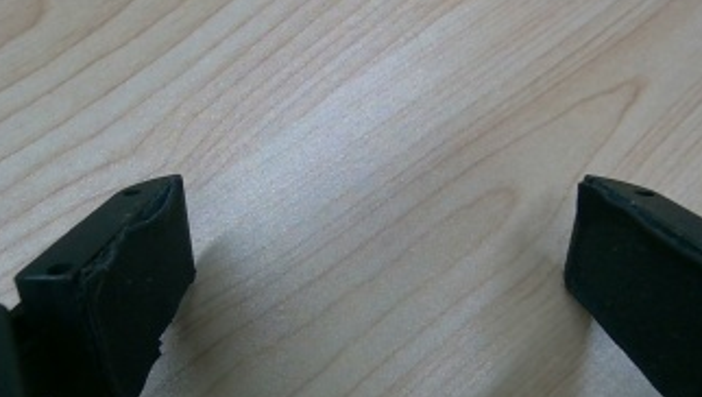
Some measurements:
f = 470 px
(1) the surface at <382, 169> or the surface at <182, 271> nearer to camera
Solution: The surface at <182, 271>.
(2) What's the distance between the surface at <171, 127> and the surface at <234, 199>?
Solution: Approximately 2.6 centimeters.
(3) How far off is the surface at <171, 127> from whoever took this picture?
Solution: Approximately 11.7 centimeters.
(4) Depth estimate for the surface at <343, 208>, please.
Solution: Approximately 10.8 centimeters.
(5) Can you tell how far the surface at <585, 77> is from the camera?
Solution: Approximately 12.5 centimeters.
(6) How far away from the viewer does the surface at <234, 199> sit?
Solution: Approximately 10.9 centimeters.
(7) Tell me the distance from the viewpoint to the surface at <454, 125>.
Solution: Approximately 11.8 centimeters.
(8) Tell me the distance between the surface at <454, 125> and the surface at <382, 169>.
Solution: Approximately 2.2 centimeters.
